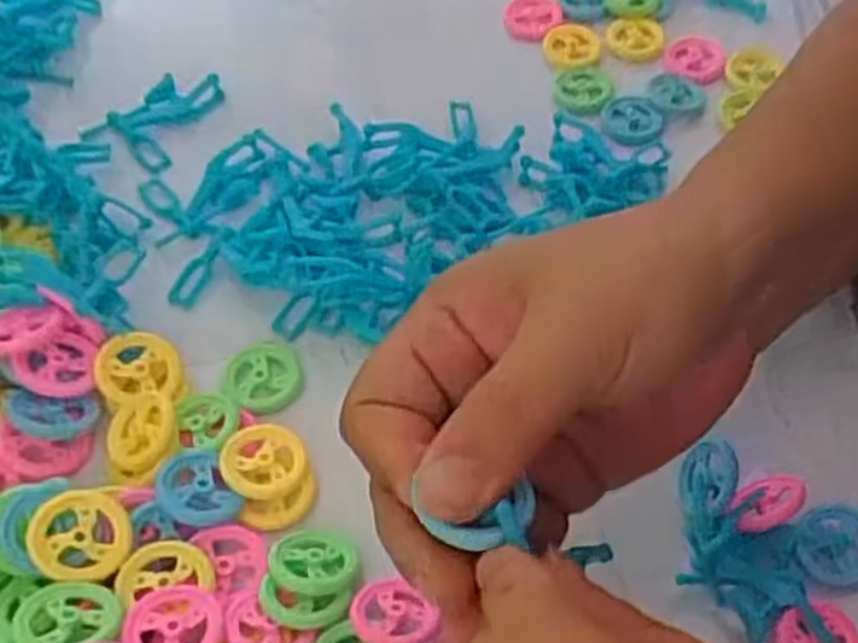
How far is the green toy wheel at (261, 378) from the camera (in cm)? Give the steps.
Opposite edges: (220, 379), (304, 379)
True span ≈ 3.3 cm
Apparent span = 304 − 220 = 84 px
Focal length ≈ 910 px
Depth = focal length × true span / apparent span = 910 × 3.3 / 84 = 35.8 cm
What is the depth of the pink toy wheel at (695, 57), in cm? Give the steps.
Opposite edges: (666, 47), (724, 72)
True span ≈ 3.2 cm
Apparent span = √((724 − 666)² + (72 − 47)²) = 63 px
Depth = focal length × true span / apparent span = 910 × 3.2 / 63 = 46.2 cm
